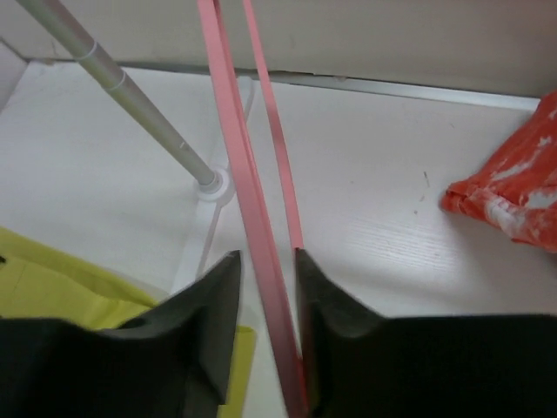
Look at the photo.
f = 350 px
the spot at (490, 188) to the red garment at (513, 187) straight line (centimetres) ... 2.4
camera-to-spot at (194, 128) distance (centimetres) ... 57.7
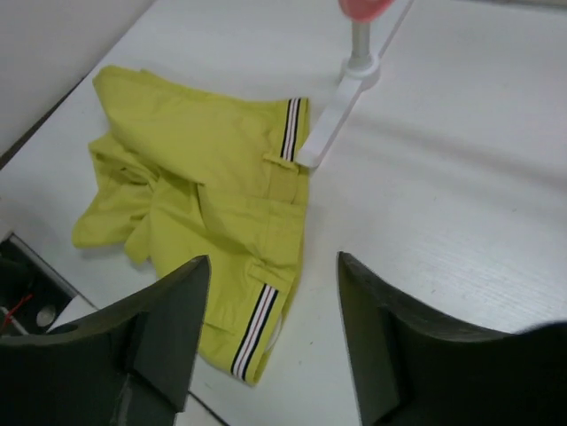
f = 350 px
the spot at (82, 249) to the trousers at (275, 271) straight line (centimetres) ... 33.3
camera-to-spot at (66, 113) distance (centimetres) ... 68.6
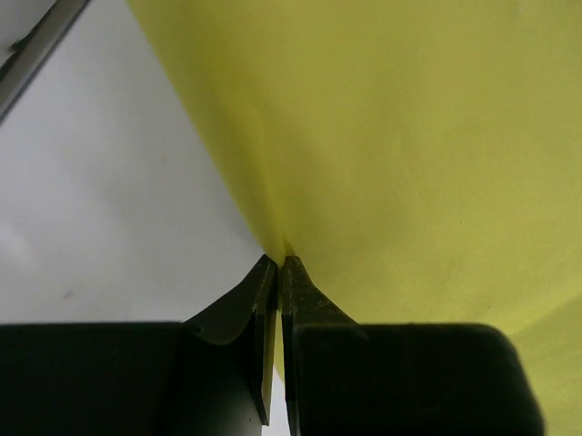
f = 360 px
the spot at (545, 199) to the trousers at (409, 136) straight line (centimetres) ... 6.3
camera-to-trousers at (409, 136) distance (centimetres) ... 14.0
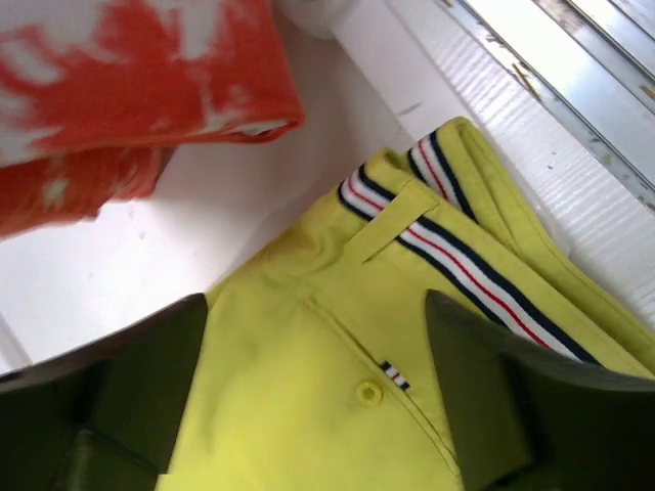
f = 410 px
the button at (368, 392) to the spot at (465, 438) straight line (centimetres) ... 12.8
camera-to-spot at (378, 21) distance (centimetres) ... 19.7
